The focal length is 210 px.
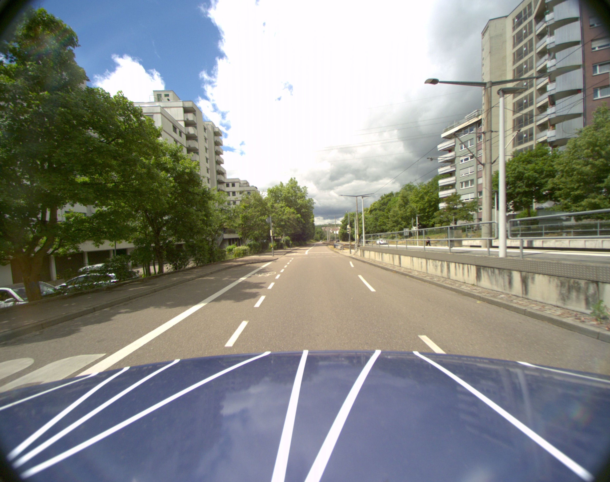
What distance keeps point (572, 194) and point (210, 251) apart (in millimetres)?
28888

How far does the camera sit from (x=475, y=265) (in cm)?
586

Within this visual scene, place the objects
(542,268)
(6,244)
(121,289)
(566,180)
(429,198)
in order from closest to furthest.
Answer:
(542,268), (6,244), (121,289), (566,180), (429,198)

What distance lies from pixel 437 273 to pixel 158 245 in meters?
12.9

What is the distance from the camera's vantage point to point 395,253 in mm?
10871

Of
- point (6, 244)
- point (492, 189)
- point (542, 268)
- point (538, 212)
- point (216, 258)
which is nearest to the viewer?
point (542, 268)

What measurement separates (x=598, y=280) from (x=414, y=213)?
162 ft

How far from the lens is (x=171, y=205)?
40.9 ft

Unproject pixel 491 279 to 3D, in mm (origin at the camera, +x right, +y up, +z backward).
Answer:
(4666, -925, -5411)

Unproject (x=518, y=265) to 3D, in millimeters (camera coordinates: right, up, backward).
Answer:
(4640, -486, -4691)

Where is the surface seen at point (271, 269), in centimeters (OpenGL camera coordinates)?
(-214, -160, -1330)

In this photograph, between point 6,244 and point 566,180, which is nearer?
point 6,244

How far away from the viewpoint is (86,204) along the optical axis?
18.7 ft

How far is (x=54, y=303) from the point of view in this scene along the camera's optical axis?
19.9 feet

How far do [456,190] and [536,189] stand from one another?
97.6 feet

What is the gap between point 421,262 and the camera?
858 cm

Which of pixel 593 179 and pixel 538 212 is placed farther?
pixel 538 212

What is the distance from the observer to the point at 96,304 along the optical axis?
5.98 metres

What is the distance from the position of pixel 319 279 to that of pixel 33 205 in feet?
28.6

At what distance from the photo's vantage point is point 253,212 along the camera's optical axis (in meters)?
27.7

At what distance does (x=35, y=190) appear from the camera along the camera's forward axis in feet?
20.0

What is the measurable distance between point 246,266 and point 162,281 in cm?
625

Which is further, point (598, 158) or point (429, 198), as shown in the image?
point (429, 198)
